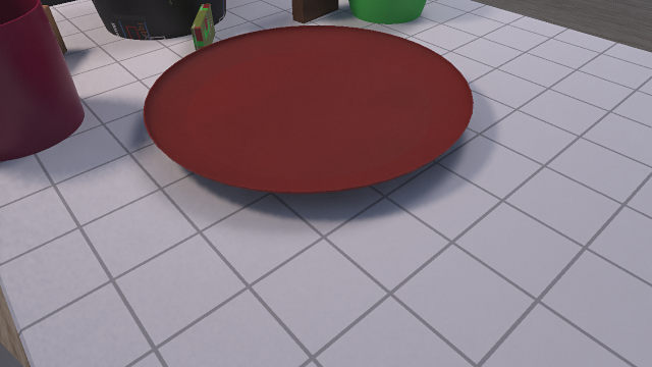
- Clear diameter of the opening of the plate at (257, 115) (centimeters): 25.3
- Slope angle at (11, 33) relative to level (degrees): 90
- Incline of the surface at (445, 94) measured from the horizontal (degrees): 21
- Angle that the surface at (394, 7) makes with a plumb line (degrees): 12
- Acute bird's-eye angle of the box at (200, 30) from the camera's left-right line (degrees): 86
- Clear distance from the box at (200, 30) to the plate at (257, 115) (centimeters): 1.1
